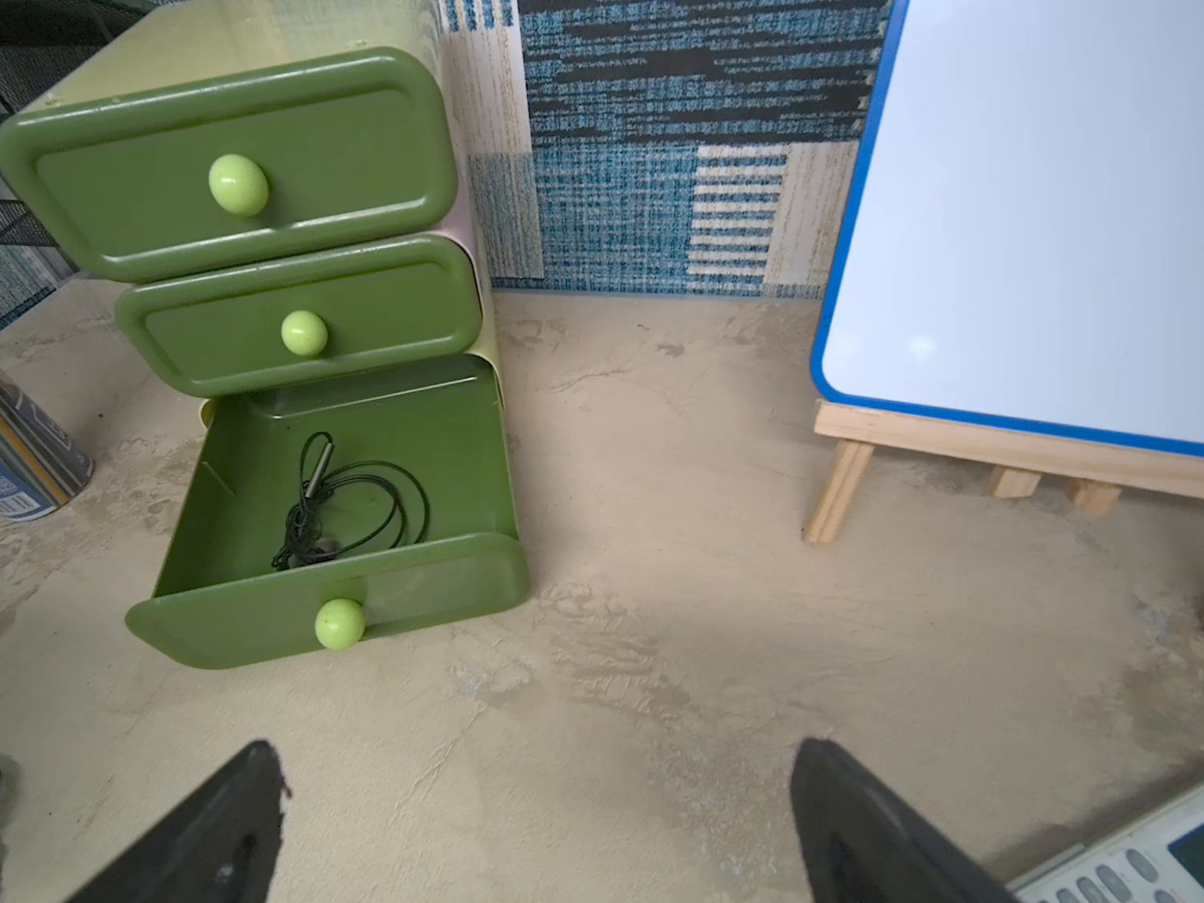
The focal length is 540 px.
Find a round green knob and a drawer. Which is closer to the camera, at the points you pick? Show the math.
Round green knob: pixel (240, 186), depth: about 24.5 cm
Drawer: pixel (387, 299), depth: about 31.1 cm
Comparison: 24.5 < 31.1
Closer to the camera: round green knob
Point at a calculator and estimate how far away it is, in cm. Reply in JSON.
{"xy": [1148, 882], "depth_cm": 19.5}
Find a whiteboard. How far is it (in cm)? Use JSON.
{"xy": [1068, 279], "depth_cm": 21.9}
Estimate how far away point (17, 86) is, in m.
0.54
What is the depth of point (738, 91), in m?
0.41
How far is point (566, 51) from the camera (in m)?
0.42
